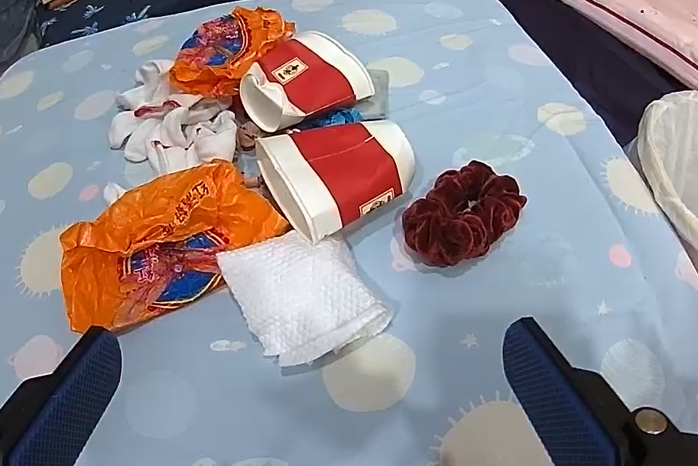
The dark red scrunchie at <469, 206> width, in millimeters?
53 millimeters, roughly.

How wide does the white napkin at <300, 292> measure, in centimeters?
Around 6.7 centimeters, I'd say.

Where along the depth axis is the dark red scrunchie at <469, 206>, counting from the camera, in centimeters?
Looks like 29.4 centimeters.

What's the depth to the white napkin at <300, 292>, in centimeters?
About 25.0 centimeters from the camera.

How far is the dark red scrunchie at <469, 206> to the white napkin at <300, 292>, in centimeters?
About 12.6 centimeters apart.

